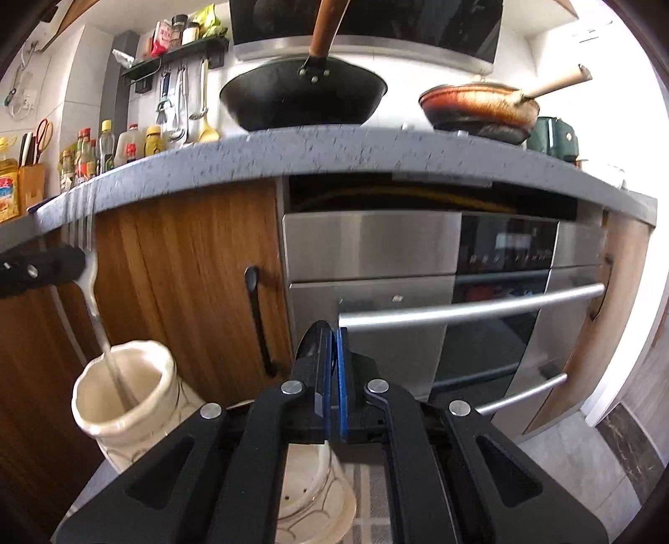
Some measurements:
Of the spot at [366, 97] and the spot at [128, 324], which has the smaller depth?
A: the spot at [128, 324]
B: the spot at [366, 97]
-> A
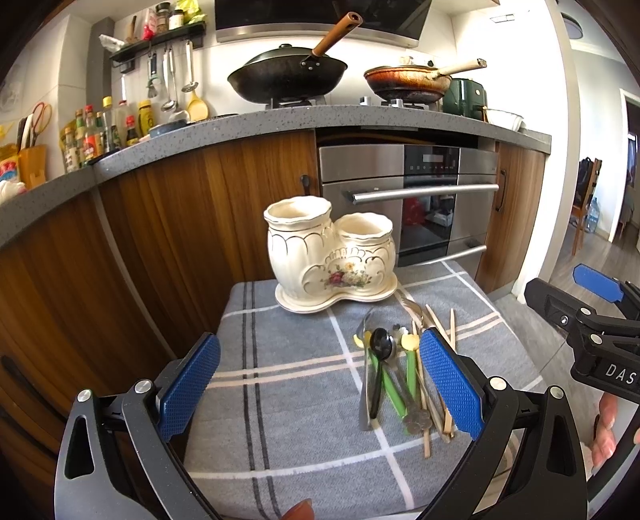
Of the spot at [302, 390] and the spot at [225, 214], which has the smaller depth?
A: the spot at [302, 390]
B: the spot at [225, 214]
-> A
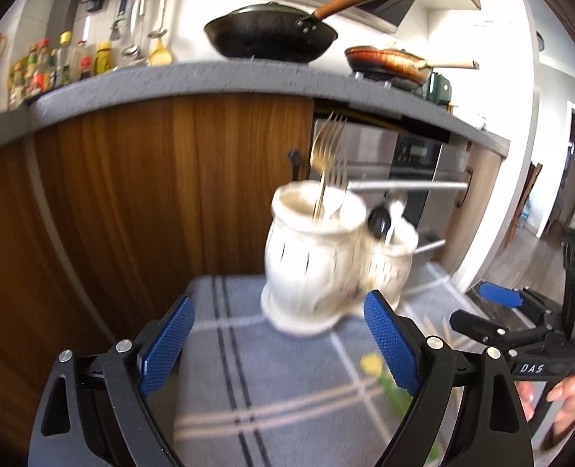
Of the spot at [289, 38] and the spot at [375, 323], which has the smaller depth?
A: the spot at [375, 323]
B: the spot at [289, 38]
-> A
